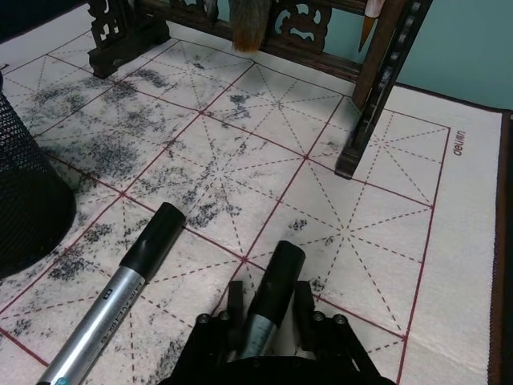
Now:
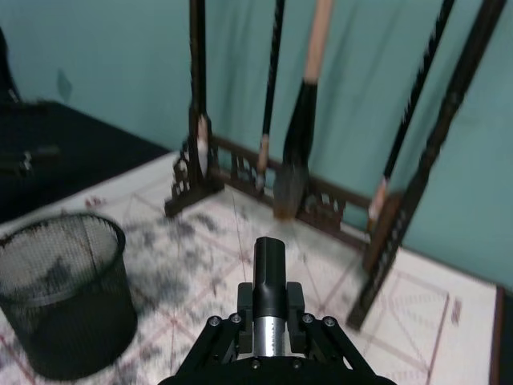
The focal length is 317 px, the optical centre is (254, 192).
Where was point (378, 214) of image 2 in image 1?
[380, 9]
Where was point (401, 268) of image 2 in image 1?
[396, 103]
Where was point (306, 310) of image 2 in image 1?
[287, 161]
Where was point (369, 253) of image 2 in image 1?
[362, 77]
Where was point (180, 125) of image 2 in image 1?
out of view
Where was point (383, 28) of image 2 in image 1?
out of view
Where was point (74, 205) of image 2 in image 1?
out of view
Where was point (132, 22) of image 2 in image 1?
out of view
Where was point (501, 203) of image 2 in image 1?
out of view
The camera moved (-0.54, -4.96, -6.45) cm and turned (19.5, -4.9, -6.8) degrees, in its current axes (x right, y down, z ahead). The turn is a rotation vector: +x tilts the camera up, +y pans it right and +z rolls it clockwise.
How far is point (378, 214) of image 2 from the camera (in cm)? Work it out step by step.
In image 1: (380, 9)
Lens distortion: small
With the camera's turn undone = (380, 9) rotated by (-19.5, 4.9, 6.8) degrees = (409, 145)
Parallax in y = 145 - 214 = -69 px
Pixels from centre = 145 - 192 = -47 px
Depth = (focal length * move down - pixels from centre * move ahead) / parallax = (317 * (-4.96) - (-47) * (-6.45)) / (-69) = (-1572.32 - 303.15) / (-69) = -1875.47 / (-69) = 27.2 cm
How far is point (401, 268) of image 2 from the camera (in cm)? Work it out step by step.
In image 1: (396, 103)
Lens distortion: small
With the camera's turn undone = (396, 103) rotated by (-19.5, 4.9, 6.8) degrees = (429, 231)
Parallax in y = 231 - 268 = -37 px
Pixels from centre = 231 - 192 = 39 px
Depth = (focal length * move down - pixels from centre * move ahead) / parallax = (317 * (-4.96) - 39 * (-6.45)) / (-37) = (-1572.32 - (-251.55)) / (-37) = -1320.77 / (-37) = 35.7 cm
